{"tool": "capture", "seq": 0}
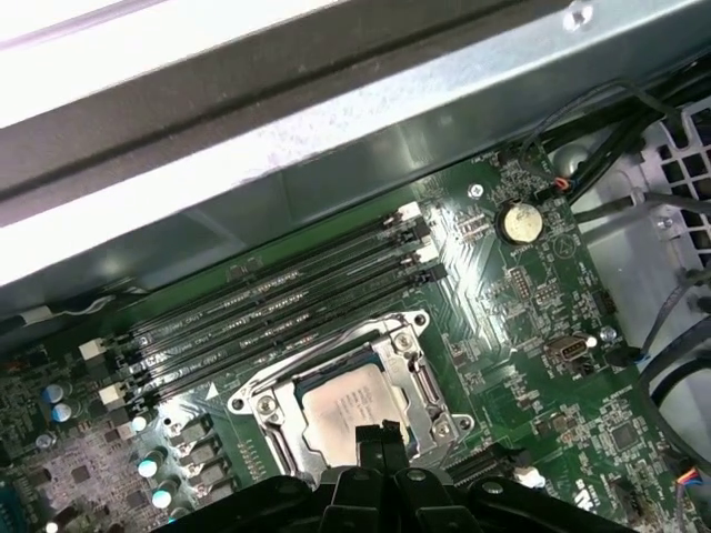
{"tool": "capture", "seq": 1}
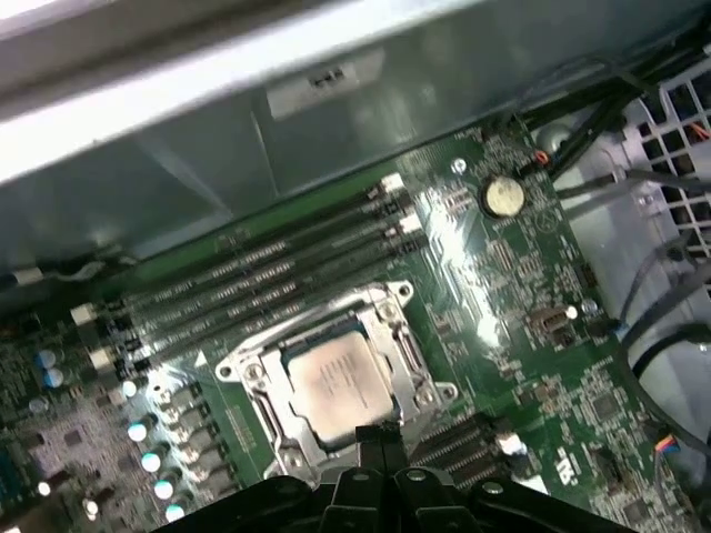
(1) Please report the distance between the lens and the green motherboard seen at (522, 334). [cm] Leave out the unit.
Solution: 22.7
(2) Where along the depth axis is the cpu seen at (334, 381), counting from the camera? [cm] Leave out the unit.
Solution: 20.7
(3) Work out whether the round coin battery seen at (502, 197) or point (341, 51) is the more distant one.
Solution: round coin battery seen at (502, 197)
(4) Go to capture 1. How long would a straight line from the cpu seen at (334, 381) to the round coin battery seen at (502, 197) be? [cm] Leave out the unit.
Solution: 12.3
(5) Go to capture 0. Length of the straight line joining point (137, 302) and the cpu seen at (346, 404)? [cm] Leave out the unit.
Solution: 10.6
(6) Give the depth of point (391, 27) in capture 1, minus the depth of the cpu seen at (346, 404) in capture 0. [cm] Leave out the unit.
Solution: -13.2
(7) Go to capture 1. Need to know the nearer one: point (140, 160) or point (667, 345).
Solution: point (140, 160)
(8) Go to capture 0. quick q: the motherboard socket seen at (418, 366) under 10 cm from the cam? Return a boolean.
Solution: false
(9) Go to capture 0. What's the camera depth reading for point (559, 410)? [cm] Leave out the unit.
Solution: 22.2
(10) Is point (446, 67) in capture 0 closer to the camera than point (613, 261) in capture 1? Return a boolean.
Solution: true
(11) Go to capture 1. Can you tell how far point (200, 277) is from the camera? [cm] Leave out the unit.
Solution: 20.8
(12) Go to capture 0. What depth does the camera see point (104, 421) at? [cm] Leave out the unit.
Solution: 19.6
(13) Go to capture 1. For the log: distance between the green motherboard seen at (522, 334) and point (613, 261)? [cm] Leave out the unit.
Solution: 7.5
